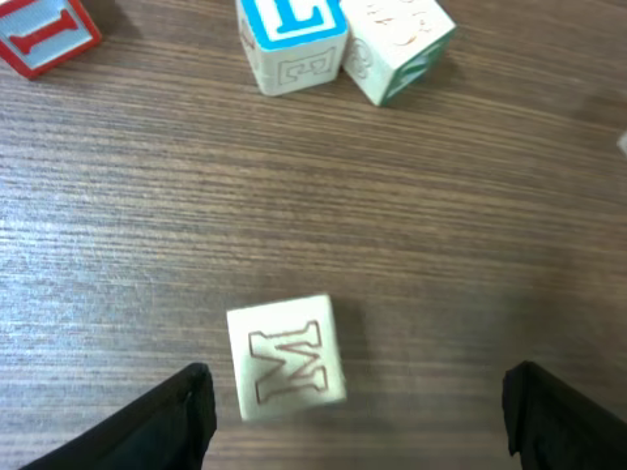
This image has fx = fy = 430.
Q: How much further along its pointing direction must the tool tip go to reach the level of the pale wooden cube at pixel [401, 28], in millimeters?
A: 92 mm along the approach axis.
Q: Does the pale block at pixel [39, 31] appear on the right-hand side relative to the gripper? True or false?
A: False
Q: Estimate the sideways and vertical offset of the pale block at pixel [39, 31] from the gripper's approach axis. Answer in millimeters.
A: The in-plane displacement from the gripper axis to the pale block at pixel [39, 31] amounts to 104 mm left and 72 mm up.
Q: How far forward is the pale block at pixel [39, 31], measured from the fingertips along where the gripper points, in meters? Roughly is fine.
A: About 0.08 m.
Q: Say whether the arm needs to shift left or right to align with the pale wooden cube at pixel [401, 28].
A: I'd say right.
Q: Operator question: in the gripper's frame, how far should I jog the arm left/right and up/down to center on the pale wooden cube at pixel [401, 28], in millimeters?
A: It's 13 mm right and 73 mm up in the gripper's frame.
